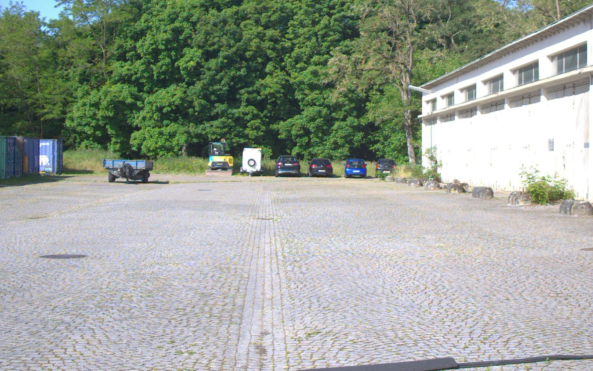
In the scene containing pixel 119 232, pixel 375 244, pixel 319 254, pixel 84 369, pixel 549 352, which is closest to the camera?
pixel 84 369

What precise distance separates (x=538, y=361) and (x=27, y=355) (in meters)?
3.84

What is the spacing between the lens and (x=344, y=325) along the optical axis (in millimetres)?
10491

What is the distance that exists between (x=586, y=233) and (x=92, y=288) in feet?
38.7

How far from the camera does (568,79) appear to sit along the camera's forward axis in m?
36.0

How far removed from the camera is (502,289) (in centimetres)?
1279

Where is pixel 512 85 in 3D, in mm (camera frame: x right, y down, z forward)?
(8946, -4109, 47290)

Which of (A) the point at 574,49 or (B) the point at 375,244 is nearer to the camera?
(B) the point at 375,244

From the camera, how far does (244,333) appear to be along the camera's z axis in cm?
1000

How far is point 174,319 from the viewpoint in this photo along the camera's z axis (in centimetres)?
1069

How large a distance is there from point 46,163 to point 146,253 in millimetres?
60220

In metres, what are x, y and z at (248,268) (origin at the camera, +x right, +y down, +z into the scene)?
(-0.68, 1.15, 15.99)

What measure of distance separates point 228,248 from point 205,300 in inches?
261

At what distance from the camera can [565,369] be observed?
8105 millimetres

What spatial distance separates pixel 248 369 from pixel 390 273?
6630 millimetres

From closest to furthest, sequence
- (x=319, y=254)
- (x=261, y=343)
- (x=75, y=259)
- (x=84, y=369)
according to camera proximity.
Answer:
(x=84, y=369), (x=261, y=343), (x=75, y=259), (x=319, y=254)

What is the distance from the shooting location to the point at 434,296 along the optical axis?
1231 centimetres

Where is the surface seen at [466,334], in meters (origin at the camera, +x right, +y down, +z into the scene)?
(1.45, 1.27, 9.74)

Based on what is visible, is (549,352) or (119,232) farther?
(119,232)

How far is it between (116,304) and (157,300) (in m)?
0.51

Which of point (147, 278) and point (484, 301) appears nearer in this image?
point (484, 301)

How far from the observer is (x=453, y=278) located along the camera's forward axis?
14.1 m

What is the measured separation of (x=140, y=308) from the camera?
11.2 m
